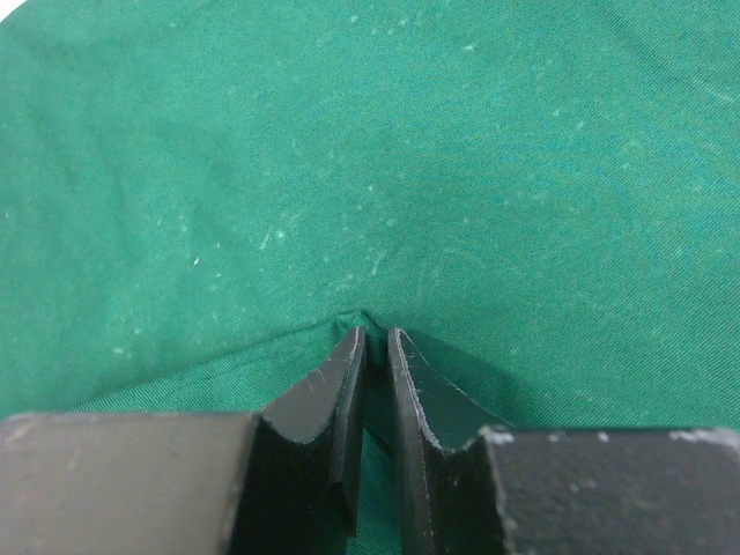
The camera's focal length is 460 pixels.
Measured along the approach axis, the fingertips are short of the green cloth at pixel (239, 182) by 5.3 centimeters.
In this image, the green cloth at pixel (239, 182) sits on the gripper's left.
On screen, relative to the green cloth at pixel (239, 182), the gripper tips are lower.
